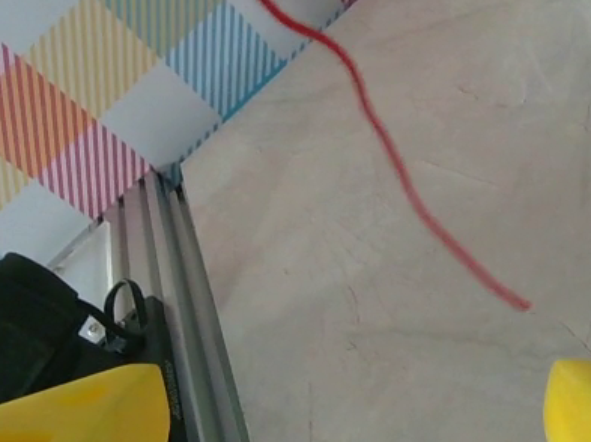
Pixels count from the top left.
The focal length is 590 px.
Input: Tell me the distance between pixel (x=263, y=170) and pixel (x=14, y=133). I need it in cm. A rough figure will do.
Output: 27 cm
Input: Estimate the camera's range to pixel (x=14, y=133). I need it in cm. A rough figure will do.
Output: 57 cm
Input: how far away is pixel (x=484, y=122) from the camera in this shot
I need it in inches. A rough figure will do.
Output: 13 in
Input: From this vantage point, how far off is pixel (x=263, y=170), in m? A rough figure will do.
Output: 0.46 m
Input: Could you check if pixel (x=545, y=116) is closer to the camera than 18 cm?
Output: no
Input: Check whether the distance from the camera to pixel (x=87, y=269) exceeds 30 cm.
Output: yes
